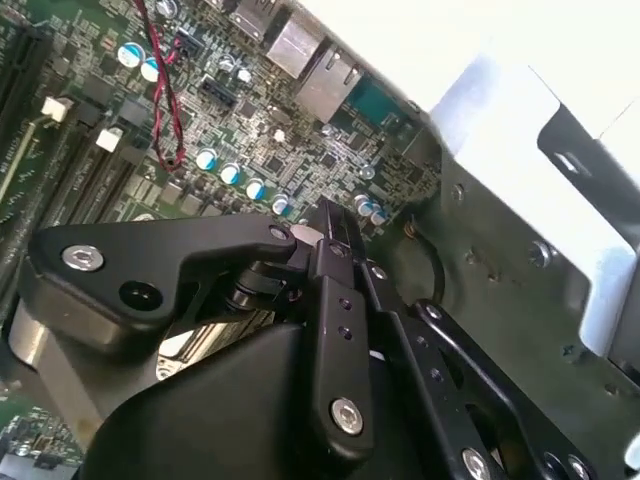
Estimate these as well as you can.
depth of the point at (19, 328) ~2.6in.
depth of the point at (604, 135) ~2.5in.
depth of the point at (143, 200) ~7.4in.
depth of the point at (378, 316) ~4.0in.
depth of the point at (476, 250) ~6.7in.
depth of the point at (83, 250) ~2.7in.
